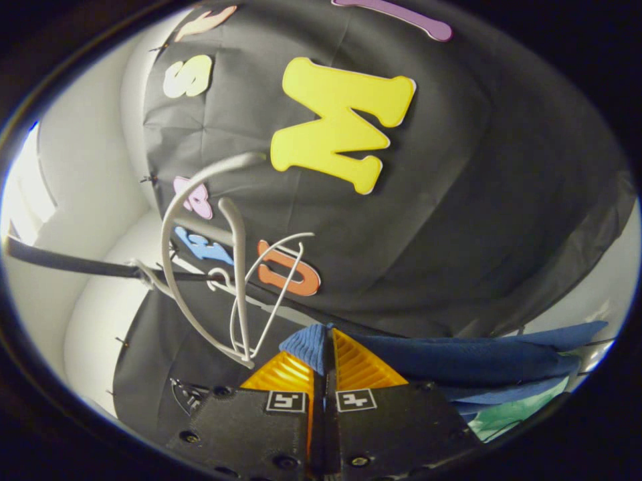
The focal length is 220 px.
Operator: Please tell me the depth of the spot at pixel (239,396) as seen from the camera. (in inches) Round it. Digits only.
Robot: 2
Operator: What's the as-the-crow-flies distance from the spot at pixel (221,104) to the spot at pixel (346,378) in inches? Round it. Digits only.
Robot: 28
Operator: How far is the spot at pixel (346,378) from me, looking through this camera in inches? Round it. Digits only.
Robot: 3
Operator: What's the camera depth reading for the spot at pixel (395,282) in inches? Round it. Digits only.
Robot: 28
